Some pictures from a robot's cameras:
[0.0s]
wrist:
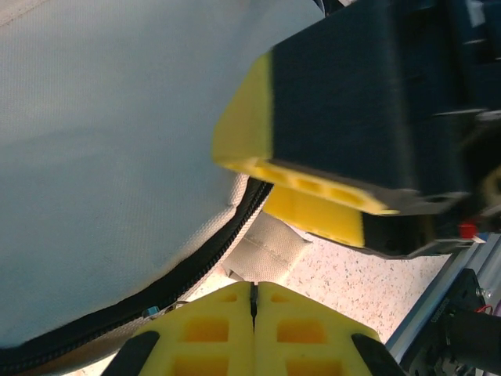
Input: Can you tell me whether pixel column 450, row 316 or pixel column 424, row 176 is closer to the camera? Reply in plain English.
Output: Pixel column 424, row 176 is nearer.
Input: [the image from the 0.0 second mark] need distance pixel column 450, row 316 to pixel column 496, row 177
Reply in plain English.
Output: Close to 37.5 centimetres.
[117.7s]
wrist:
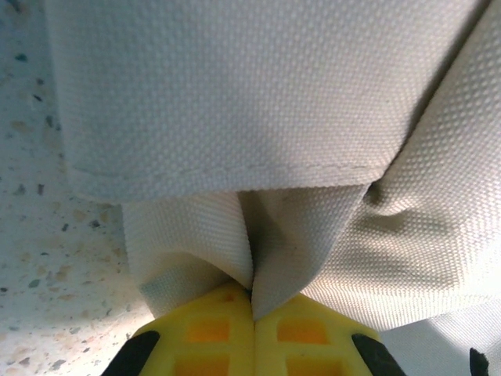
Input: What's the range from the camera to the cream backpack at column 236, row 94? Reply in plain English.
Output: The camera is 4.5 centimetres from the cream backpack at column 236, row 94.
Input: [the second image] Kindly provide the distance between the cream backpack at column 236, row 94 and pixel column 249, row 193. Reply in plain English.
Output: About 2.9 centimetres, straight-line.
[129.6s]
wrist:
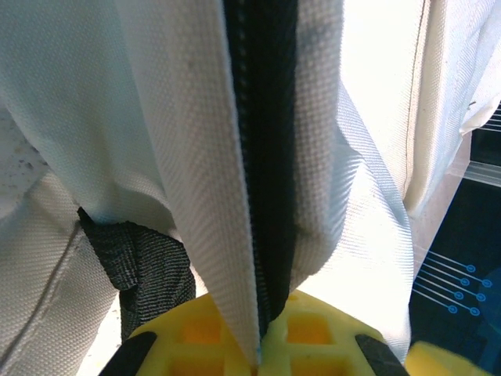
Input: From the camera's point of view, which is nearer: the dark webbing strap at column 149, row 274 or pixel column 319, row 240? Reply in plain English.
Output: That's pixel column 319, row 240.
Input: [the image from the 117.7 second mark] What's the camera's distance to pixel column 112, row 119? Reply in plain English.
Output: Depth: 4.4 centimetres.
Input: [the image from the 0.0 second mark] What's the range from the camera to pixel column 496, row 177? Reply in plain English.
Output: Roughly 8.6 centimetres from the viewpoint.
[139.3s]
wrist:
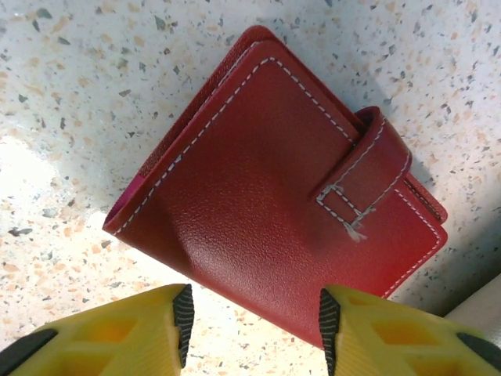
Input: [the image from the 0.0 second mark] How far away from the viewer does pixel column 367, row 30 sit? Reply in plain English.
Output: 8.0 centimetres.
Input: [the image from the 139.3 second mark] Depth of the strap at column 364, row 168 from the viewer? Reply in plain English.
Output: I'd estimate 9.5 centimetres.
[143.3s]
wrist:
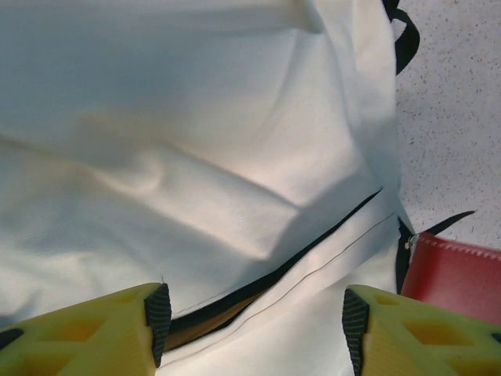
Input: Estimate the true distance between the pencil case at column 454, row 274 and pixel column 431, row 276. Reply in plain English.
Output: Around 1.0 centimetres, point to point.
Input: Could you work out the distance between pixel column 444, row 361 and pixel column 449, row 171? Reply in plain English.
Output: It comes to 36.2 centimetres.
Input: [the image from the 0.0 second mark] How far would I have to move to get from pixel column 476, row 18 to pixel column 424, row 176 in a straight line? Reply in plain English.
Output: I'd say 4.7 centimetres.
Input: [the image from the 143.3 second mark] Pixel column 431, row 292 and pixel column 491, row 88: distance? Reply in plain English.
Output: It comes to 35.4 centimetres.
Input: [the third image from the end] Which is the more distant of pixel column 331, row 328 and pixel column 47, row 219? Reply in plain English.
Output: That's pixel column 47, row 219.
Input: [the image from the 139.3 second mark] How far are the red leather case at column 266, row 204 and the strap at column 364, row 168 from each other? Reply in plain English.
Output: Roughly 3.3 centimetres in a straight line.
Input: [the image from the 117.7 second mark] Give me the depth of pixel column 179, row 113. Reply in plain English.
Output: Approximately 4.5 centimetres.
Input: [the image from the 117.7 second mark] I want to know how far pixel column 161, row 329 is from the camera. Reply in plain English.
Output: Looks like 6.4 centimetres.
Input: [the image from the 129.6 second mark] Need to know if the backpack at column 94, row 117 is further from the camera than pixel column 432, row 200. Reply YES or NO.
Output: NO
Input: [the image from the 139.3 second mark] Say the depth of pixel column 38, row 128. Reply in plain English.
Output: 8.8 centimetres.
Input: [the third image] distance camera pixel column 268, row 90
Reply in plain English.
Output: Approximately 4.9 centimetres.
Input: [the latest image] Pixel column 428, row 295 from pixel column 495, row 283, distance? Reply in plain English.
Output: It's about 3.1 centimetres.
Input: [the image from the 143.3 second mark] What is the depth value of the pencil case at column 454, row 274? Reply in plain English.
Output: Around 15.6 centimetres.
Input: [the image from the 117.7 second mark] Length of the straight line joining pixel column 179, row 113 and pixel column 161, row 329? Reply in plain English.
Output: Straight line: 4.6 centimetres.
